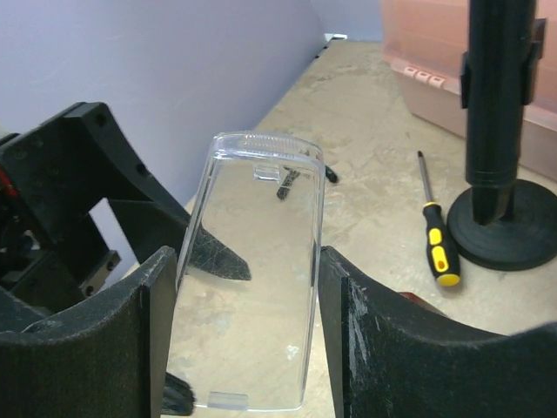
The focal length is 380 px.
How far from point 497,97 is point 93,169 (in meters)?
0.235

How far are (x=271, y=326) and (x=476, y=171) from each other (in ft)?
0.646

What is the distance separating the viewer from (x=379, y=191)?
1.679 ft

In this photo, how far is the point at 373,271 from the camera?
0.449 meters

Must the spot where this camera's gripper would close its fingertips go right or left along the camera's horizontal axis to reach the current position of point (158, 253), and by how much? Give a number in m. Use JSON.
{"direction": "left", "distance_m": 0.030}

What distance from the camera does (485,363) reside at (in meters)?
0.047

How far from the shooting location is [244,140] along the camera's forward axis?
117mm

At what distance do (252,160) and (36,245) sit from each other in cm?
12.7

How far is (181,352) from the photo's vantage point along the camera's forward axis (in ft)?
0.439

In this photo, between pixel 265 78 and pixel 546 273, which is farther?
pixel 265 78

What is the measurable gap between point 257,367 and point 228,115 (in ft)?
2.091

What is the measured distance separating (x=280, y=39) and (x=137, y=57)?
299mm

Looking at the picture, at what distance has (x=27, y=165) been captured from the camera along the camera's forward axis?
161 mm

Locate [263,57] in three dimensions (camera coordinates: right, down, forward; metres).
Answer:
(-0.031, -0.293, 0.734)

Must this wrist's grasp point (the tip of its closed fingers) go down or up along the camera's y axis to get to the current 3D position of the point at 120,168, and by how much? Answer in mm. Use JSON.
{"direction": "up", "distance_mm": 38}

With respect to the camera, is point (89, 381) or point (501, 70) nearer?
point (89, 381)

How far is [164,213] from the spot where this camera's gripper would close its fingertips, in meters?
0.065

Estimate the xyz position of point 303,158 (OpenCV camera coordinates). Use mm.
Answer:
(7, -15, 116)

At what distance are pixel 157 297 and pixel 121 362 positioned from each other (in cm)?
3.1

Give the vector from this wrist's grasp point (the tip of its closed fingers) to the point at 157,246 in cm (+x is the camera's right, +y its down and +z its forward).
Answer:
(-5.6, 0.3, 5.9)

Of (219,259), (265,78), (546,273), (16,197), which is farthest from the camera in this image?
(265,78)

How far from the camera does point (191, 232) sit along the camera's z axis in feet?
0.419

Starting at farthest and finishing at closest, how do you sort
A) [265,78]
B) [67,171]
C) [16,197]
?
[265,78] → [67,171] → [16,197]

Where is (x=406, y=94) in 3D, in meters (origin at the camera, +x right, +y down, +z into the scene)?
(0.171, -0.154, 0.524)

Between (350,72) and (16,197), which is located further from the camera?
(350,72)

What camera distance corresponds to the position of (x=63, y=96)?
0.523 meters

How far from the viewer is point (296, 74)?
80.6 cm
